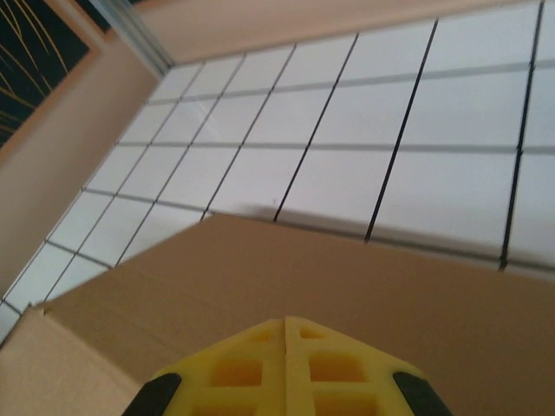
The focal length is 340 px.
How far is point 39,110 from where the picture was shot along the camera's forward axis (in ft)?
1.864

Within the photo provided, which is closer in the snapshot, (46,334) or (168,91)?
(46,334)

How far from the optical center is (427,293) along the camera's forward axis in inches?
7.44

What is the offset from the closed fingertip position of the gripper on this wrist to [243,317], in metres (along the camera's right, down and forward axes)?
(-0.020, 0.021, 0.087)

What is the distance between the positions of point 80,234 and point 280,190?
1.089 ft

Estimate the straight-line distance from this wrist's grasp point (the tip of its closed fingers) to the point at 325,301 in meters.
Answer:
0.101

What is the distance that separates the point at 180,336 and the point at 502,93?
0.338 metres

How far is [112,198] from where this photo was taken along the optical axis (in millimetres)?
520

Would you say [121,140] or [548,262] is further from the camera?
[121,140]

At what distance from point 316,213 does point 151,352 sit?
0.208 meters

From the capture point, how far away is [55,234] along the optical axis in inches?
21.20

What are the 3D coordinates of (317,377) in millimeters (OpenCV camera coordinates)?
(8, 35, 71)

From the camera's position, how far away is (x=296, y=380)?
0.061 m

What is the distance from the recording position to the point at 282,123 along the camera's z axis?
0.432 meters

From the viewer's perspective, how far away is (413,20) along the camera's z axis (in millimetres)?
425

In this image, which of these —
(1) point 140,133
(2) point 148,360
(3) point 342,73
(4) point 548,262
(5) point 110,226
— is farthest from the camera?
(1) point 140,133

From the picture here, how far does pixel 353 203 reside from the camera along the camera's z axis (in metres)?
0.321

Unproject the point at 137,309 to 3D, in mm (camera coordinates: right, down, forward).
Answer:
(-79, 56, 193)

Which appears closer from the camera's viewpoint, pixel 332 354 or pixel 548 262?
pixel 332 354

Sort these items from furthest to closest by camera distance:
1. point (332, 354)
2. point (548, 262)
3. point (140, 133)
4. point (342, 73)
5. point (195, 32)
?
point (195, 32)
point (140, 133)
point (342, 73)
point (548, 262)
point (332, 354)

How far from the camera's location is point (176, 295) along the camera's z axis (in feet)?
0.671

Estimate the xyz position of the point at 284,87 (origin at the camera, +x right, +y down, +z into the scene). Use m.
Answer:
(0.009, -0.171, 0.472)

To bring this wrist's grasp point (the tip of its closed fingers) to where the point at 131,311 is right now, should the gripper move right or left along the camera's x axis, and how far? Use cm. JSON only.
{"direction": "left", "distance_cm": 8.4}

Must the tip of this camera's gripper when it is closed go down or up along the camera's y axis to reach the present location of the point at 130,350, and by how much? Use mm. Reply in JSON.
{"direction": "down", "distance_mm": 32}

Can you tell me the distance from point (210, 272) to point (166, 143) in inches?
14.34

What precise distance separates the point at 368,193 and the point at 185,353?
0.221 m

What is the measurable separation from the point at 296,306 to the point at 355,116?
26.1cm
